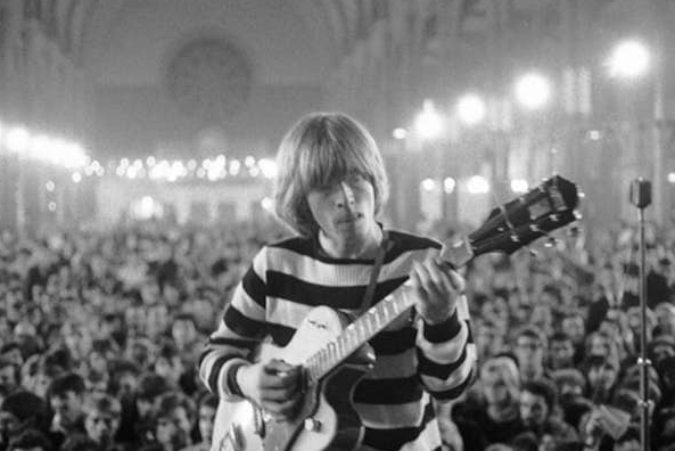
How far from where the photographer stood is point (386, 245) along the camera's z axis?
132 inches

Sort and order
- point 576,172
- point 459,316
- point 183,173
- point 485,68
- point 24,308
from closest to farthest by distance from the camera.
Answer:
point 459,316, point 24,308, point 576,172, point 485,68, point 183,173

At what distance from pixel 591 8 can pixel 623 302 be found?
15.4 meters

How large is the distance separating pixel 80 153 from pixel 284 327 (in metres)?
62.8

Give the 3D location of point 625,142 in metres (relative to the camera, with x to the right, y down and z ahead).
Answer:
(5.99, -1.72, 22.14)

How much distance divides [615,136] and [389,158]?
994 inches

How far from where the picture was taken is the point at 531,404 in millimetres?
8390

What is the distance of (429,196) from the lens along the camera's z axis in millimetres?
43770

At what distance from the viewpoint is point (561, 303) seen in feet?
43.5

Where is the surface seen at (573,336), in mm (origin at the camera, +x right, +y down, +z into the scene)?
(2465, 1161, 11122)

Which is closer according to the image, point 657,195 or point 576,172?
point 657,195

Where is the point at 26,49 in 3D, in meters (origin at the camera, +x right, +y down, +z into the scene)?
(-14.12, -7.99, 48.26)

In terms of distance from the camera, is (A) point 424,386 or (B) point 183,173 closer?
(A) point 424,386

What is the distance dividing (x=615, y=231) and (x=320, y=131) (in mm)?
16622

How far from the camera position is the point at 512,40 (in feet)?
99.8

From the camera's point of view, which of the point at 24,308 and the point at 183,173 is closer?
the point at 24,308

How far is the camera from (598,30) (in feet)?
78.5

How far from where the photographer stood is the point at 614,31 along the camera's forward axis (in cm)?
2810

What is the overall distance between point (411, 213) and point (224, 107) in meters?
29.7

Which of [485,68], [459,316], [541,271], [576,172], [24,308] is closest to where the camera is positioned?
[459,316]

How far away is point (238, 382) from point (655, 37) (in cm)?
1894

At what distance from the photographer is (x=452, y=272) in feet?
9.68

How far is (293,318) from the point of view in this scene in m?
3.48
